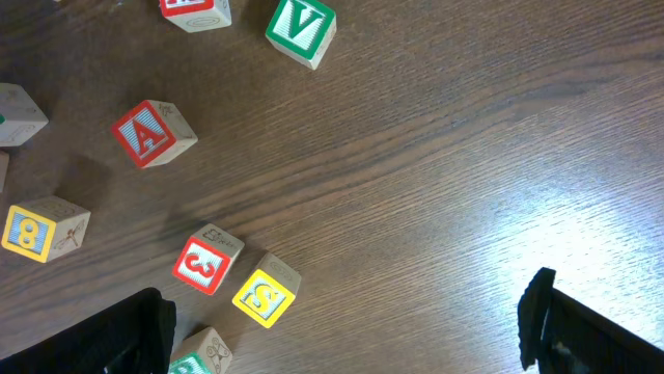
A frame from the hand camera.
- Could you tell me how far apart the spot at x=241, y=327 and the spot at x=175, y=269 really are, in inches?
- About 2.9in.
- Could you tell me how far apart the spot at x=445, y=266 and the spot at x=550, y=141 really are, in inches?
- About 4.3in.
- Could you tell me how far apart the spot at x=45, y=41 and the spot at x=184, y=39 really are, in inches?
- About 3.7in.
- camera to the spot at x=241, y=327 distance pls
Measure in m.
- About 0.252m.
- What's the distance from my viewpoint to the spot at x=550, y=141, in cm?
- About 22.0cm.
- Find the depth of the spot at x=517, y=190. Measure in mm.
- About 226mm.
